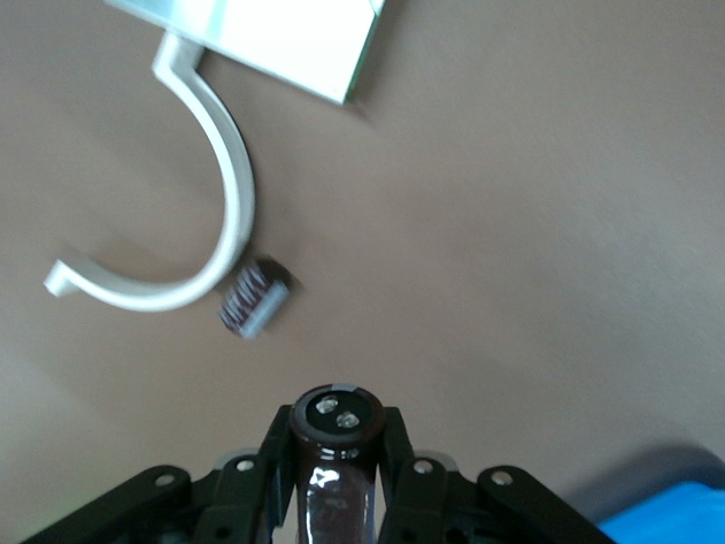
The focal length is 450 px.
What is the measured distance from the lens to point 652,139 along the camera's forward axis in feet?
0.767

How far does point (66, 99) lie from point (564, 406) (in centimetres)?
38.2

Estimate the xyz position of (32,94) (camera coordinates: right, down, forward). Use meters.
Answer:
(-0.209, -0.112, 0.284)

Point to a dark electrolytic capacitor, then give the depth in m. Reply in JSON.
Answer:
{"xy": [337, 452], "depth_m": 0.126}

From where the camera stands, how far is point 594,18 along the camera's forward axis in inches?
8.63

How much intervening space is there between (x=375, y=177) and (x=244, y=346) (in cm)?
15.8

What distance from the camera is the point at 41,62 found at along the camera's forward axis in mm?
276

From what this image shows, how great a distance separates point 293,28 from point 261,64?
0.023m

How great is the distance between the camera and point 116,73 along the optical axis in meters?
0.270

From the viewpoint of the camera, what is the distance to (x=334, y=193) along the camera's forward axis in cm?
27.4

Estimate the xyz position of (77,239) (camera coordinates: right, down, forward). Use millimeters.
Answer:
(-203, -23, 318)

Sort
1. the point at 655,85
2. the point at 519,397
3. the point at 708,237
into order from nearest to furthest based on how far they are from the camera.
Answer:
the point at 655,85
the point at 708,237
the point at 519,397

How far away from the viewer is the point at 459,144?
0.251 m

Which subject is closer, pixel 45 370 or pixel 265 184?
pixel 265 184

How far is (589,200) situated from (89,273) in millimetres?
327

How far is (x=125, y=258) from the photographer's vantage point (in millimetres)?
317

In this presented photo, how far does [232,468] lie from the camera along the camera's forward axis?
11.7 centimetres

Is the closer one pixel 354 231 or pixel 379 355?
pixel 354 231
